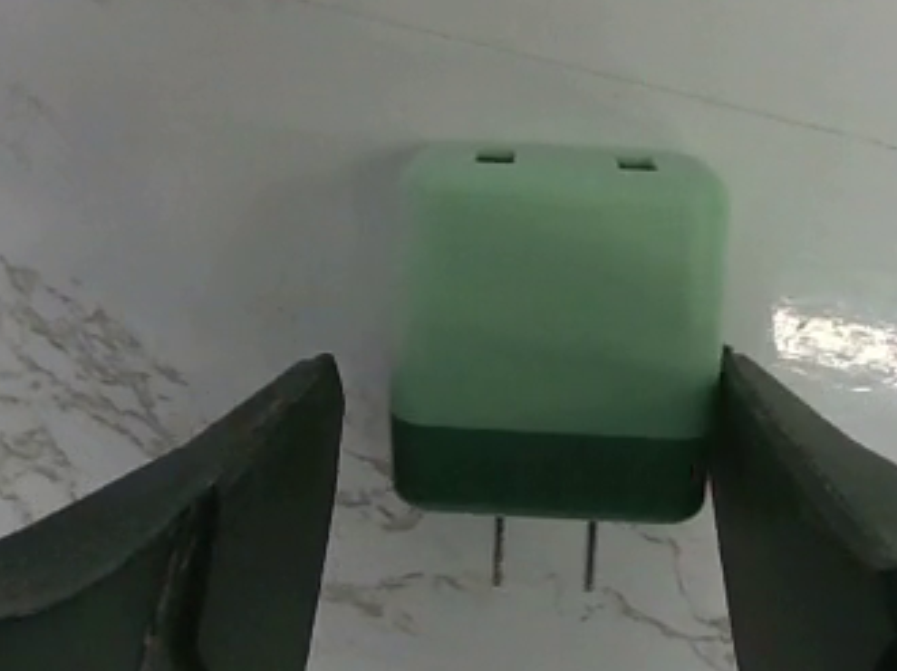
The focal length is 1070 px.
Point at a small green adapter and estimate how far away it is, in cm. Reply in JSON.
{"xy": [561, 267], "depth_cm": 12.5}
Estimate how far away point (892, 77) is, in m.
0.14
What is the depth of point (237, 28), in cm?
14.6
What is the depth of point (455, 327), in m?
0.13
